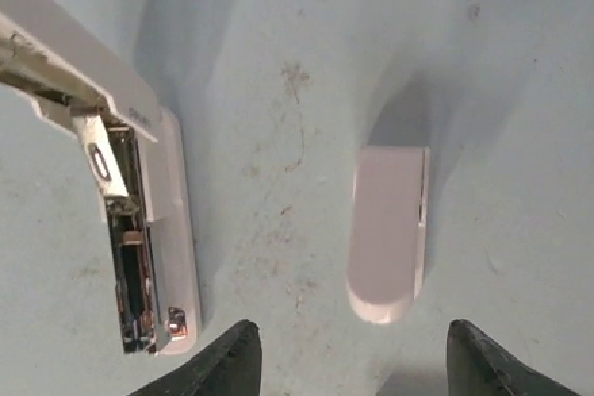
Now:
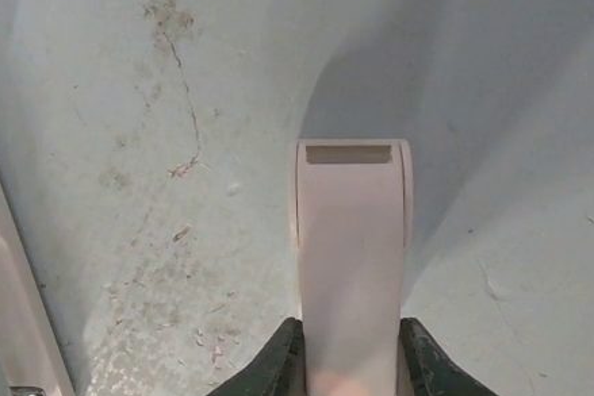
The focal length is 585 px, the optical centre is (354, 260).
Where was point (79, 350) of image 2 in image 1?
[210, 291]
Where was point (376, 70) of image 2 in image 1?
[413, 108]
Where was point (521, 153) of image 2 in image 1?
[508, 164]
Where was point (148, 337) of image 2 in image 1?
[255, 284]
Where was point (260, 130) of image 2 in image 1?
[341, 143]
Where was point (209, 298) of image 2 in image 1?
[298, 257]
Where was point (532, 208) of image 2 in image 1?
[518, 204]
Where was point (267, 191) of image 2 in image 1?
[342, 183]
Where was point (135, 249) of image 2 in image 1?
[257, 218]
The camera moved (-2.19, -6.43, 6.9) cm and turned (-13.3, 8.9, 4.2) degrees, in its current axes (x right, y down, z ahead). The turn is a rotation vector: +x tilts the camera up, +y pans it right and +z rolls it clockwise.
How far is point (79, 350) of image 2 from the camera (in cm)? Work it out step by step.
In image 1: (210, 291)
Lens distortion: small
Corrected for the turn = (210, 291) rotated by (13.3, -8.9, -4.2) degrees = (104, 167)
Parallax in y = 167 - 350 = -183 px
Pixels from centre = 167 - 260 = -93 px
Depth = (focal length * move down - pixels from centre * move ahead) / parallax = (585 * (-6.43) - (-93) * 6.9) / (-183) = (-3761.55 - (-641.7)) / (-183) = -3119.85 / (-183) = 17.0 cm
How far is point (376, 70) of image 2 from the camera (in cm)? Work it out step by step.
In image 1: (413, 108)
Lens distortion: small
Corrected for the turn = (413, 108) rotated by (13.3, -8.9, -4.2) degrees = (305, -50)
Parallax in y = -50 - 70 = -120 px
Pixels from centre = -50 - 260 = -310 px
Depth = (focal length * move down - pixels from centre * move ahead) / parallax = (585 * (-6.43) - (-310) * 6.9) / (-120) = (-3761.55 - (-2139)) / (-120) = -1622.55 / (-120) = 13.5 cm
